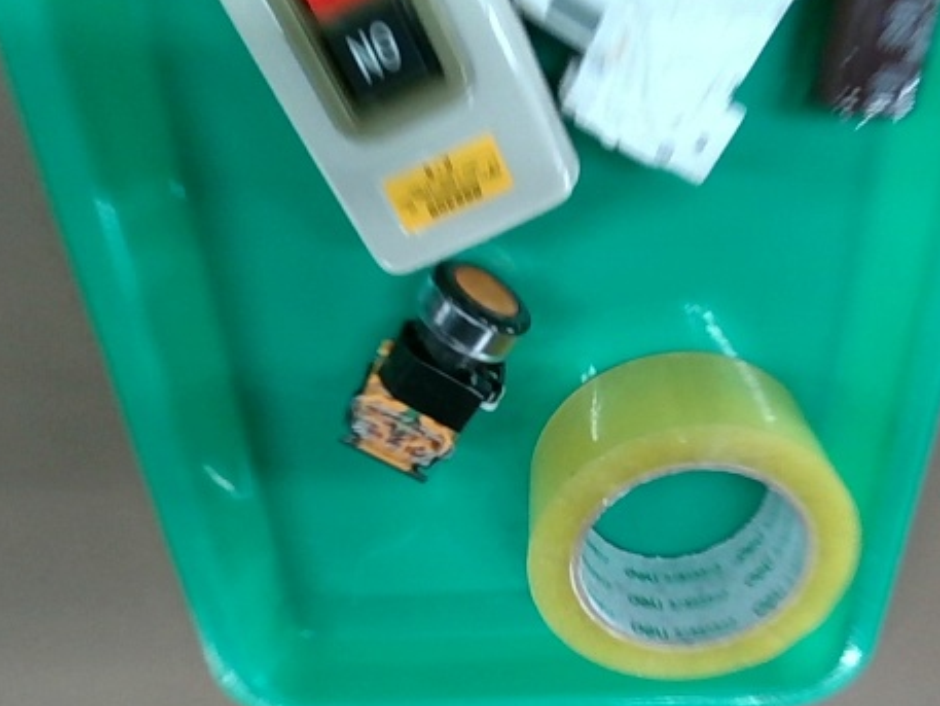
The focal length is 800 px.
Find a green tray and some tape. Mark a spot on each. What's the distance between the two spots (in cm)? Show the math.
Green tray: pixel (356, 595), depth ≈ 33.3 cm
Tape: pixel (718, 608), depth ≈ 30.0 cm
Difference in the image plane ≈ 14.5 cm
Depth difference = 33.3 - 30.0 = 3.3 cm
Straight-line distance = sqrt(difference in the image plane^2 + depth difference^2) = sqrt(14.5^2 + 3.3^2) = 14.9 cm
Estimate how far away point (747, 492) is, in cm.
31.2
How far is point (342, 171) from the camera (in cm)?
19.3
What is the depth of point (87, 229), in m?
0.220
